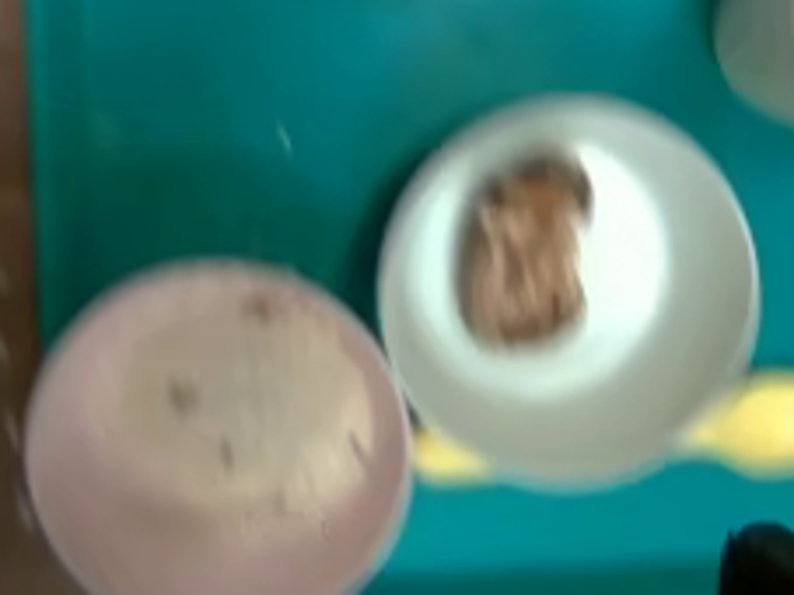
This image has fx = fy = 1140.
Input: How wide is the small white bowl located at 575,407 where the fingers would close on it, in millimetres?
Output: Approx. 120 mm.
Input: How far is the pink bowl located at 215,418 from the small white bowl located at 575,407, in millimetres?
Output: Approx. 123 mm.
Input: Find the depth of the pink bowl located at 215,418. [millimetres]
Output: Approx. 385 mm.
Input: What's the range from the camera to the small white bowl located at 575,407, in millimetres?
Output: Approx. 389 mm.
